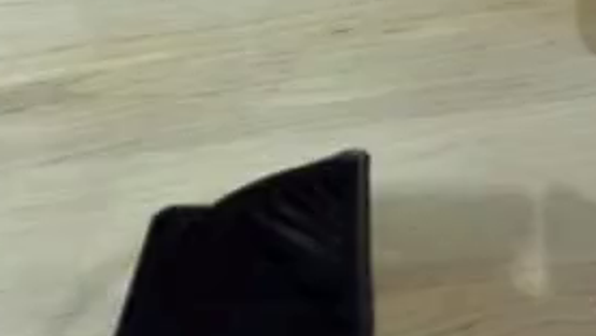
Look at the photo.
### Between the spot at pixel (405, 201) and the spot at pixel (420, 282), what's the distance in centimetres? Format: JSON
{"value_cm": 4.5}

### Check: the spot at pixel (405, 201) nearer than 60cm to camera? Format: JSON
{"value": true}

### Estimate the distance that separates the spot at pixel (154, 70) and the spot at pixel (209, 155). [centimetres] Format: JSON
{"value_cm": 5.9}

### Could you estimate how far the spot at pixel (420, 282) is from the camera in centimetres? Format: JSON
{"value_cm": 42.3}

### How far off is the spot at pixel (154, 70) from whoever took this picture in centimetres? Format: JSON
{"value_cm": 44.8}

